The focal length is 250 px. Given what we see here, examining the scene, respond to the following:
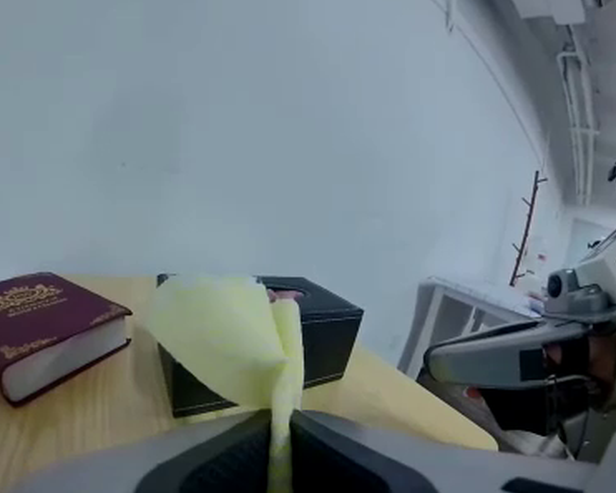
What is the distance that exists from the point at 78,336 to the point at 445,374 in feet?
1.002

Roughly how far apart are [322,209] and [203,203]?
0.366 meters

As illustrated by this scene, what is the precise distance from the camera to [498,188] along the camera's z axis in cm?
153.4

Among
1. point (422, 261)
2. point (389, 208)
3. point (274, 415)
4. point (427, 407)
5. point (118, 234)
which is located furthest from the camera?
point (422, 261)

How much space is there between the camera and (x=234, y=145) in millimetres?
620

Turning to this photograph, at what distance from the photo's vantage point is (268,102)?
2.124 feet

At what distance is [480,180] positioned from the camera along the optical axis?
1362mm

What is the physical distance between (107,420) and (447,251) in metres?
1.443

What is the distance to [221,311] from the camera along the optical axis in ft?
0.341

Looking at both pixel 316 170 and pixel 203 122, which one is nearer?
pixel 203 122

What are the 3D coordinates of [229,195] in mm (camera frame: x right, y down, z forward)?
(-198, -137, 631)

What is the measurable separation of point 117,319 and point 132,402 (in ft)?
0.337

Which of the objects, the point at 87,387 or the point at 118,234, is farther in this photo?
the point at 118,234

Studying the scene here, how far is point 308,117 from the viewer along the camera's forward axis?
0.720m

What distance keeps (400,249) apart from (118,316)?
3.348ft

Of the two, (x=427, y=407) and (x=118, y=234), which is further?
(x=118, y=234)

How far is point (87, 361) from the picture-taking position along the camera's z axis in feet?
0.591

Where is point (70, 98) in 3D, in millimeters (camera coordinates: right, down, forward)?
(-500, -356, 383)

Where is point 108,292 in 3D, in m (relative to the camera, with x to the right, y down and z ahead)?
(-0.355, 0.073, 0.361)

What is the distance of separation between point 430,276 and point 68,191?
141.8cm

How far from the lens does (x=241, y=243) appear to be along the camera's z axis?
668 mm

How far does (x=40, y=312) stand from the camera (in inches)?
6.94

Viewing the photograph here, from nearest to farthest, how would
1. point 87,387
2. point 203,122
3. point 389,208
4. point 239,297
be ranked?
1. point 239,297
2. point 87,387
3. point 203,122
4. point 389,208
